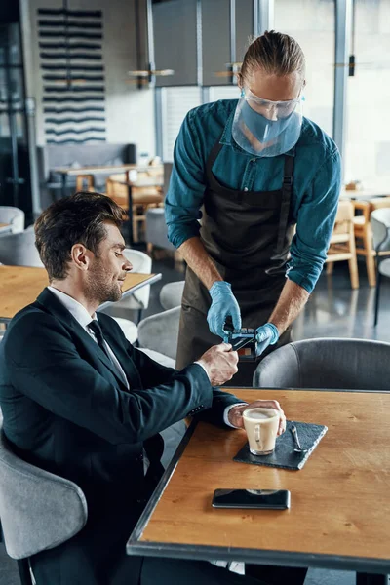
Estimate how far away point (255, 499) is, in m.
1.312
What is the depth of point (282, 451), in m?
1.540
